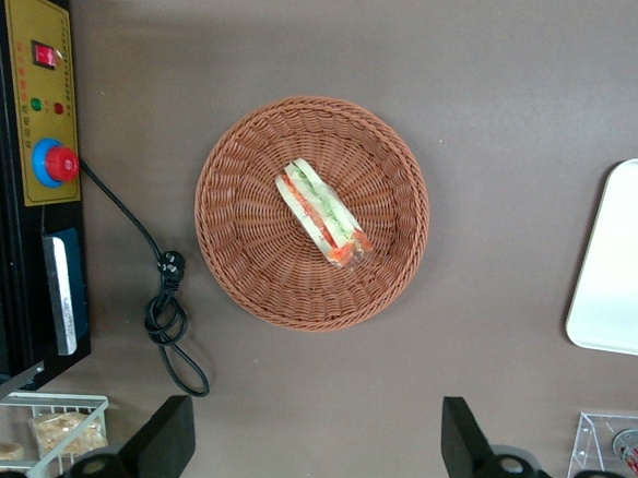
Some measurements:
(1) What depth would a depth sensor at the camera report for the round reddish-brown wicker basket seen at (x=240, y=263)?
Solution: About 22.6 in
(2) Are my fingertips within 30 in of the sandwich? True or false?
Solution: True
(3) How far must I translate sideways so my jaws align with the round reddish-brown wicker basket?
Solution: Left 5.4 in
